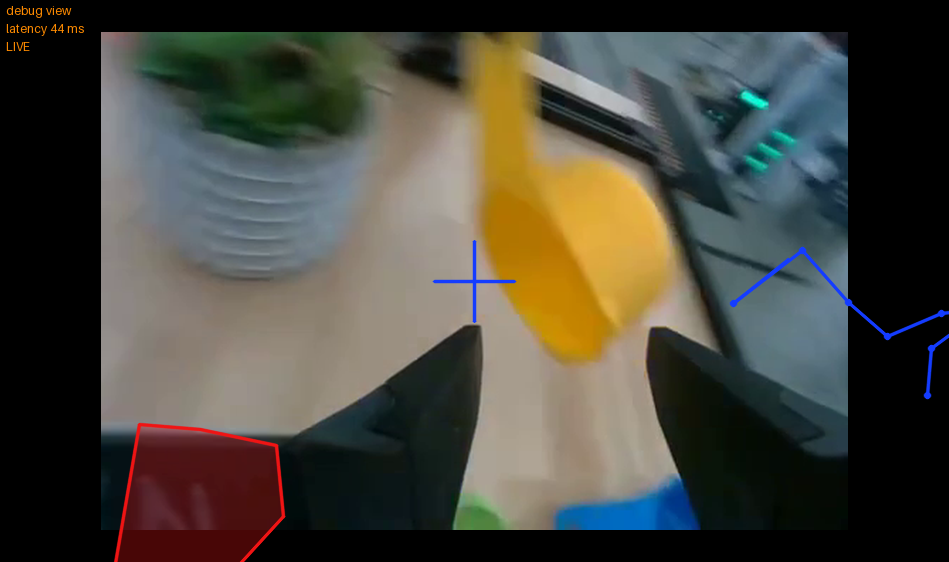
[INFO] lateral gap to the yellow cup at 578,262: 0.008 meters to the right
